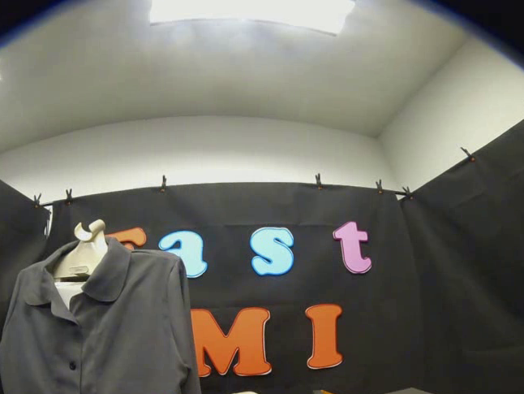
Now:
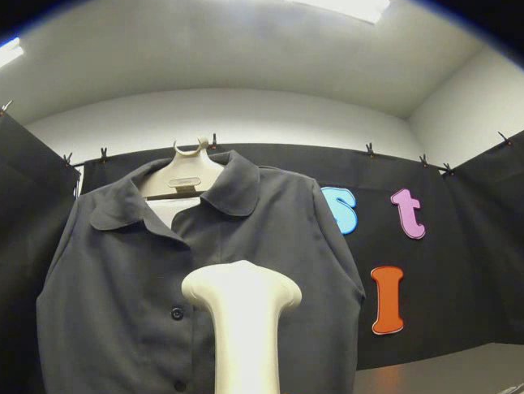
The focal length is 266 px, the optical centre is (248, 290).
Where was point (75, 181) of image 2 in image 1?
[45, 220]
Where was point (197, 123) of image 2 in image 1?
[158, 157]
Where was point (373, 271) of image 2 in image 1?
[308, 310]
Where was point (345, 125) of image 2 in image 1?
[310, 150]
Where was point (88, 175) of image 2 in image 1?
[56, 214]
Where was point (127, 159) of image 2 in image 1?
[88, 201]
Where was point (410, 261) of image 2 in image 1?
[350, 297]
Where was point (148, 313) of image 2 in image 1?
[58, 364]
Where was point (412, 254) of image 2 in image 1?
[354, 289]
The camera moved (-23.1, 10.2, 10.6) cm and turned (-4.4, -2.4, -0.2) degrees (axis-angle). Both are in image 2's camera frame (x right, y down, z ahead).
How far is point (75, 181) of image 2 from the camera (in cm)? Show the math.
Match in image 1: (45, 220)
Lens distortion: too large to triangulate
Depth ≈ 117.5 cm
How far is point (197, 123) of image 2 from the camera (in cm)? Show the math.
Match in image 1: (158, 157)
Lens distortion: too large to triangulate
Depth ≈ 141.6 cm
